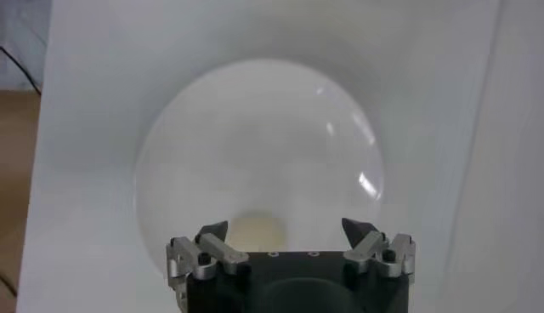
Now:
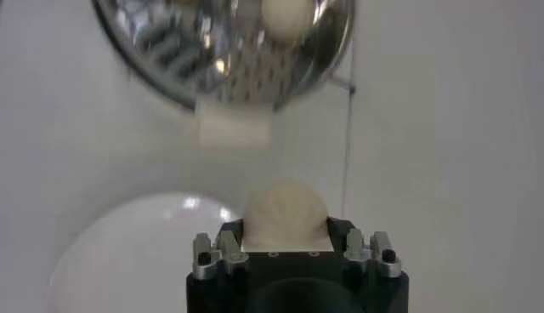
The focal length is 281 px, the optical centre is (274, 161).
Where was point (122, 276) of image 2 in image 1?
[217, 165]
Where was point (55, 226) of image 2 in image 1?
[143, 90]
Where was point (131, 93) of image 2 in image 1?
out of view
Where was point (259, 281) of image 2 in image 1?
on the gripper
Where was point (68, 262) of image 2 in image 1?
[159, 132]
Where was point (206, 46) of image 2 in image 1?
out of view
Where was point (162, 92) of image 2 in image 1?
out of view
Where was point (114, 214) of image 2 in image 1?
[214, 79]
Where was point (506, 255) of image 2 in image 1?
out of view
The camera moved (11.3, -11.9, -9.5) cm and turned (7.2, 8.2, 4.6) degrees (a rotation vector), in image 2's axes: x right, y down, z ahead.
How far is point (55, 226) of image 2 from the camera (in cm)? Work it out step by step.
Match in image 1: (143, 90)
Lens distortion: small
Without the rotation = (143, 90) rotated by (-7.2, -8.2, -4.6) degrees = (90, 135)
Disparity in y = 135 - 226 = -91 px
Pixels from centre = 135 - 161 = -26 px
Depth = (focal length * move down - pixels from centre * move ahead) / disparity = (281 * (-11.9) - (-26) * (-9.5)) / (-91) = (-3343.9 - 247) / (-91) = -3590.9 / (-91) = 39.5 cm
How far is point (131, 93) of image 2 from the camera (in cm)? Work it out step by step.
Match in image 1: out of view, so can't triangulate
Estimated depth ~ 43.5 cm
